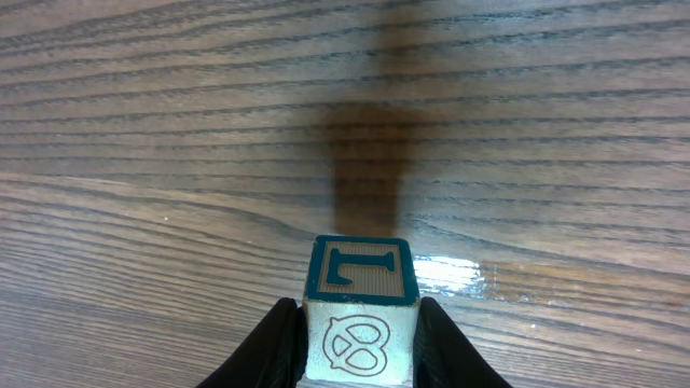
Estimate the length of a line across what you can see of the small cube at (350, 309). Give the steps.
Real size ~ 2.8 cm
Opposite edges: (305, 307), (417, 312)
Apparent size = sqrt((417 - 305)**2 + (312 - 307)**2) = 112 px
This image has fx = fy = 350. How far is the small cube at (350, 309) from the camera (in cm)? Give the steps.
Distance from the camera = focal length * real size / apparent size = 350 * 2.8 / 112 = 8.7 cm
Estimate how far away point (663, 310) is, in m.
0.13
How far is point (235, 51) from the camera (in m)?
0.12
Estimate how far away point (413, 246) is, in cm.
13.7
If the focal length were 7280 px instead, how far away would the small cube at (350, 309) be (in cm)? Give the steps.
Distance from the camera = focal length * real size / apparent size = 7280 * 2.8 / 112 = 182.0 cm
